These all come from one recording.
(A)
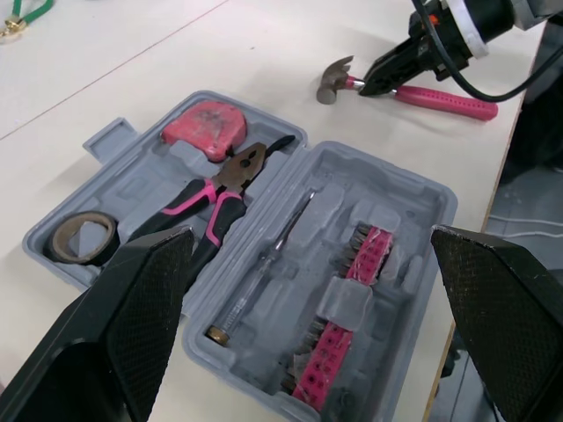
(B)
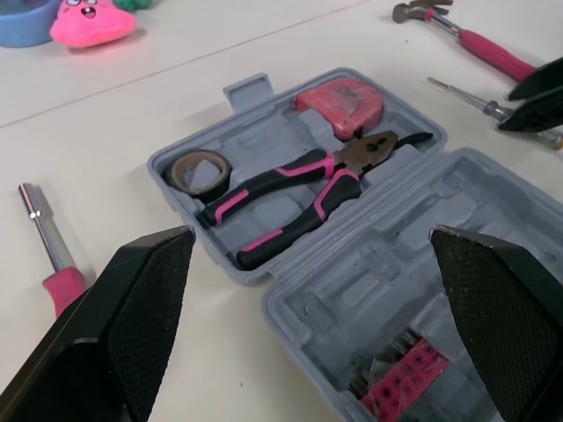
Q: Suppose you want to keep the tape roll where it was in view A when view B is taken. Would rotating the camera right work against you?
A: no
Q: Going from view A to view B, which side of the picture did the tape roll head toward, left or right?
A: right
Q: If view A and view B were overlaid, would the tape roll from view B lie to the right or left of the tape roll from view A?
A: right
